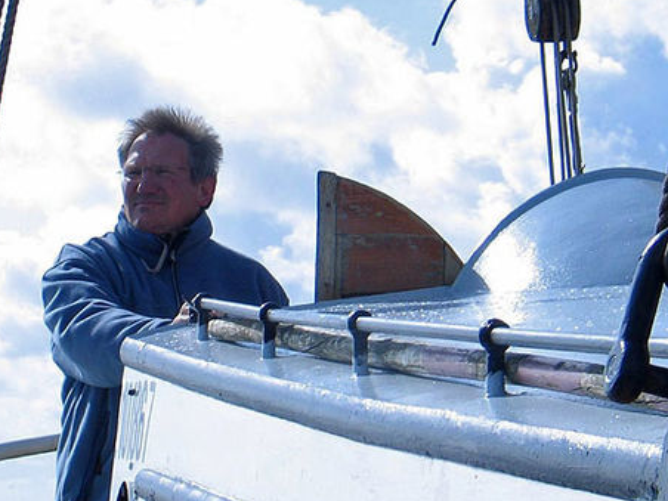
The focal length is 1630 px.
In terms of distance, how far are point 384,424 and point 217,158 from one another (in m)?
2.40

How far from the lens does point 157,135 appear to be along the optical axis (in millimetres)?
4665

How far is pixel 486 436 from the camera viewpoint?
220cm

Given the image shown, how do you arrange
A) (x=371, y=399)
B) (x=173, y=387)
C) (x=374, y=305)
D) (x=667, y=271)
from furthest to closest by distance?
1. (x=374, y=305)
2. (x=173, y=387)
3. (x=371, y=399)
4. (x=667, y=271)

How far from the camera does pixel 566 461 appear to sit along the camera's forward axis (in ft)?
6.65

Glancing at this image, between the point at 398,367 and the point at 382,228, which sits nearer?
the point at 398,367

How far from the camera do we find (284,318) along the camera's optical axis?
3.20 metres

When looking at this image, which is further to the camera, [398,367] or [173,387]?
[173,387]

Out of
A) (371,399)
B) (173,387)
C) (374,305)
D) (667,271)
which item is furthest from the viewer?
(374,305)

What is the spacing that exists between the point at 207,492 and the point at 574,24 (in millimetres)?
3665

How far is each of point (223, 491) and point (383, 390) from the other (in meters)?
0.58

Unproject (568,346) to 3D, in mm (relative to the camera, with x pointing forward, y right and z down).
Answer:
(2210, 314, 128)

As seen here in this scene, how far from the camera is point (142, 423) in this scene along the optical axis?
12.1 ft

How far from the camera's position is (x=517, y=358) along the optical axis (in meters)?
2.50

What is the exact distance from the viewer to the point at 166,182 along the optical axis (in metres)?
4.60

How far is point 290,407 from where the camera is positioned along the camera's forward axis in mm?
2802

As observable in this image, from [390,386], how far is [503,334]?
12.3 inches

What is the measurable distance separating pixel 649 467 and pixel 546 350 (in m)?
0.71

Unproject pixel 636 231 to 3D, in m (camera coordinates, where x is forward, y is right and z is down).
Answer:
(4.31, 0.79, -0.05)

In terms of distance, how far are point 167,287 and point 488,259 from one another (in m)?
0.90

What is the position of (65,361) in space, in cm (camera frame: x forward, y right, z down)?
(427, -70, 29)

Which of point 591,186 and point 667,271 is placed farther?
point 591,186

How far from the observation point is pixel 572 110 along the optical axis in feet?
20.3
